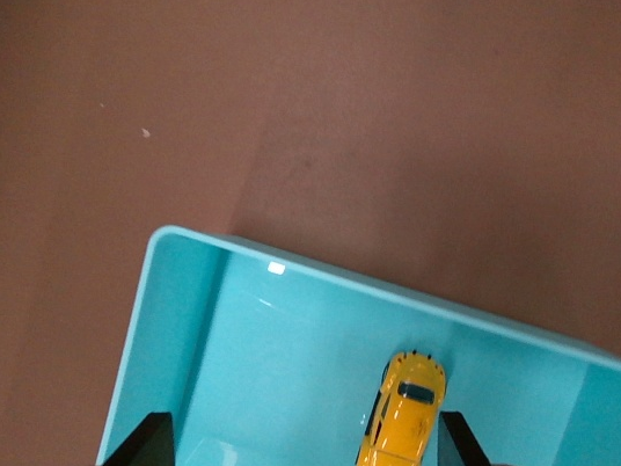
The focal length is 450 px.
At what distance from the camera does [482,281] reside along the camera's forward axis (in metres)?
0.320

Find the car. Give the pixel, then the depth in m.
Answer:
(401,435), 0.284 m

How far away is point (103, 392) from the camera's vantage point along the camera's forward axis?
37.0cm

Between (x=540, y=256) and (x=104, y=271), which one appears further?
(x=104, y=271)

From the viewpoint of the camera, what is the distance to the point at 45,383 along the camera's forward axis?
14.83 inches

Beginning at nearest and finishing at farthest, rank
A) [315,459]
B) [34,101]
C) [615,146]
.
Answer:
[615,146]
[315,459]
[34,101]

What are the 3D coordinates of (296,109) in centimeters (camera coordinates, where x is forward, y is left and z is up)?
(32.9, 1.0, 8.9)

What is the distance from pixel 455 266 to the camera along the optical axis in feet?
1.055

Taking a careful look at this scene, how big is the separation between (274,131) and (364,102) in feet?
0.225

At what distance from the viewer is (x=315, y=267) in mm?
263

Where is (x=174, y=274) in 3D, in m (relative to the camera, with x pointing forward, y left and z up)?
(0.270, 0.080, -0.025)

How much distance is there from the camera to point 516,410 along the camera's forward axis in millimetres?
312

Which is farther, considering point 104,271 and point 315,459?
point 104,271

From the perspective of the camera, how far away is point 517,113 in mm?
307

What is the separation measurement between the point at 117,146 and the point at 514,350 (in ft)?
1.086

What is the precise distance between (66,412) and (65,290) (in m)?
0.104

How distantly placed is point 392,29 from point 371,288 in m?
0.187

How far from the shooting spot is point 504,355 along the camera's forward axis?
0.311m
